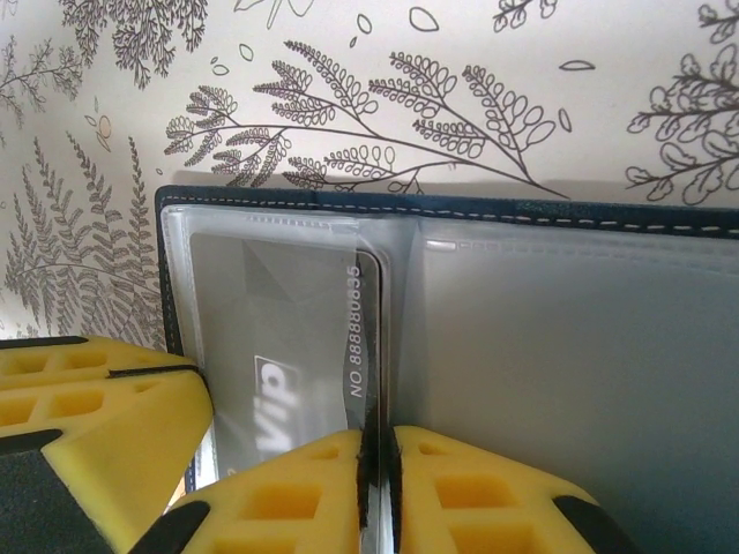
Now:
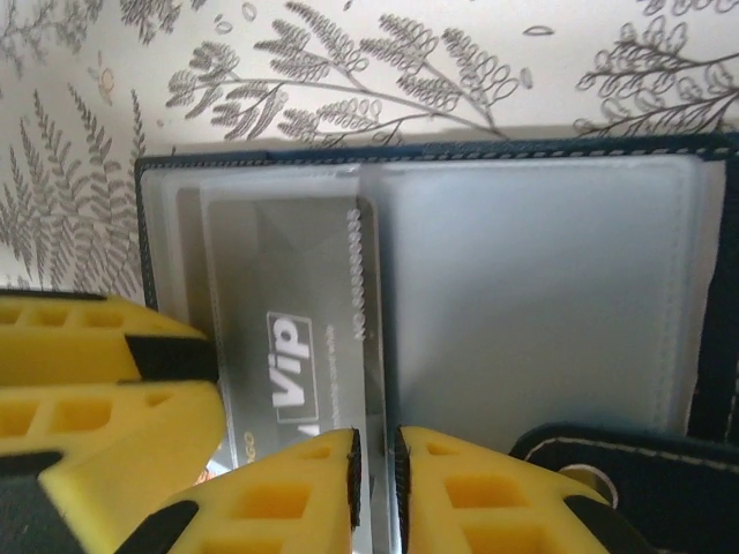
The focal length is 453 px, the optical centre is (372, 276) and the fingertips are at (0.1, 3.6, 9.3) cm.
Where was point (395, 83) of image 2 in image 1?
[410, 127]
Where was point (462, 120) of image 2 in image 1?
[489, 168]
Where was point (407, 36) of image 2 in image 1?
[421, 75]
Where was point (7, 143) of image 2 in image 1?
[11, 191]
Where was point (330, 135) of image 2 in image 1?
[341, 184]
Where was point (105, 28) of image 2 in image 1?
[100, 73]
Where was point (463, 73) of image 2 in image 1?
[488, 115]
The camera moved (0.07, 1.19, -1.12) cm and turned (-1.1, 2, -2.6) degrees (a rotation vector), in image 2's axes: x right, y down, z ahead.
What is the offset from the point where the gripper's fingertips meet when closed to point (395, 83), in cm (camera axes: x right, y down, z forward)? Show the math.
Match in image 1: (410, 127)
Lens distortion: small
Without the rotation = (410, 127) rotated by (1.1, -2, 2.6) degrees = (401, 119)
Shift in y = 119 - 83 = 36 px
Pixels from centre = 119 - 276 = -157 px
Depth = (focal length * move down - pixels from centre * move ahead) / shift = (453 * 1.19 - (-157) * (-1.12)) / 36 = (539.07 - 175.84) / 36 = 363.23 / 36 = 10.1 cm
Right of the camera = (x - centre x) * depth / focal length = (395 - 372) * 10.1 / 453 = 0.5 cm
Down from the camera = (y - centre y) * depth / focal length = (83 - 276) * 10.1 / 453 = -4.3 cm
From the fingertips = (right, down, depth) - fingertips = (0.5, -4.3, 10.1) - (0.1, 3.6, 9.3) = (0.4, -7.9, 0.8) cm
Between the fingers? no
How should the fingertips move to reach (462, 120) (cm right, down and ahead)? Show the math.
Match in image 1: (489, 168)
Lens distortion: small
Without the rotation = (489, 168) rotated by (1.1, -2, 2.6) degrees = (478, 165)
Shift in y = 165 - 120 = 45 px
Pixels from centre = 165 - 276 = -111 px
Depth = (focal length * move down - pixels from centre * move ahead) / shift = (453 * 1.19 - (-111) * (-1.12)) / 45 = (539.07 - 124.32) / 45 = 414.75 / 45 = 9.2 cm
Right of the camera = (x - centre x) * depth / focal length = (462 - 372) * 9.2 / 453 = 1.8 cm
Down from the camera = (y - centre y) * depth / focal length = (120 - 276) * 9.2 / 453 = -3.2 cm
From the fingertips = (right, down, depth) - fingertips = (1.8, -3.2, 9.2) - (0.1, 3.6, 9.3) = (1.7, -6.8, -0.1) cm
Between the fingers? no
